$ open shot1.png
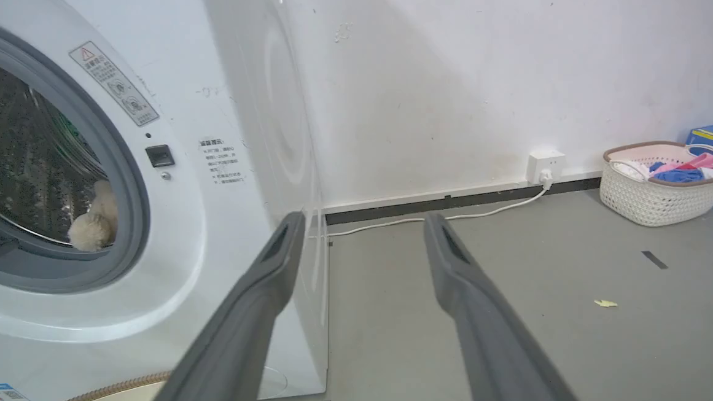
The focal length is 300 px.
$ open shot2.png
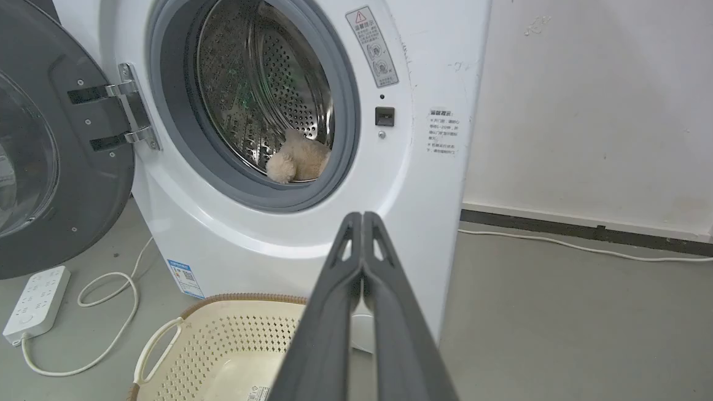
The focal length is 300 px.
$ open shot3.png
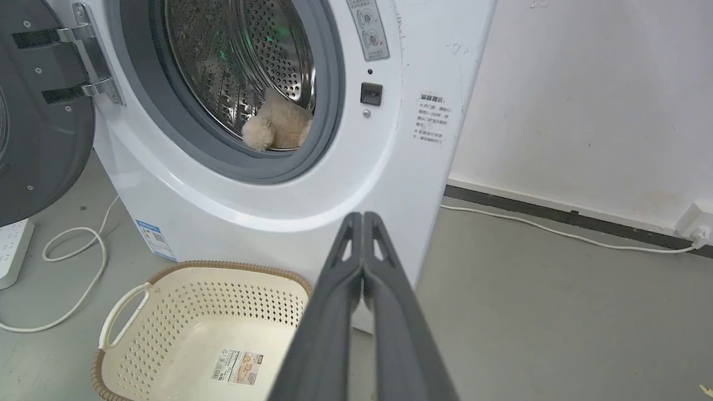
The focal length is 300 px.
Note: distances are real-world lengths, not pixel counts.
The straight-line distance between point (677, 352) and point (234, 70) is 1091 millimetres.
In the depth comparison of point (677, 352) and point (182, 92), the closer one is point (182, 92).
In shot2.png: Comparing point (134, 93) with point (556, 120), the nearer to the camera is point (134, 93).
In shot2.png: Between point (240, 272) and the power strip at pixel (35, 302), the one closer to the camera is point (240, 272).
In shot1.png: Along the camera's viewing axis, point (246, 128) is 285 millimetres out.
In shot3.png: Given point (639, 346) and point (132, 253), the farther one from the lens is point (132, 253).
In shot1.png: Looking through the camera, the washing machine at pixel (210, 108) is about 268 millimetres away.
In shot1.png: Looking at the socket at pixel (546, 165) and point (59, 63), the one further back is the socket at pixel (546, 165).
